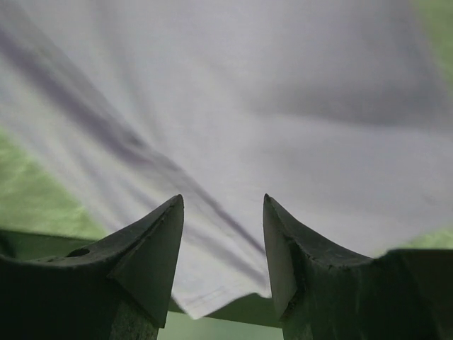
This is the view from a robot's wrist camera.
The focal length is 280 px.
Operator: Can you see the smooth lavender cloth?
Robot: Yes
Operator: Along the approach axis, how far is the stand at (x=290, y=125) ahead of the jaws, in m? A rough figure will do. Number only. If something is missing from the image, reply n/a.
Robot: n/a
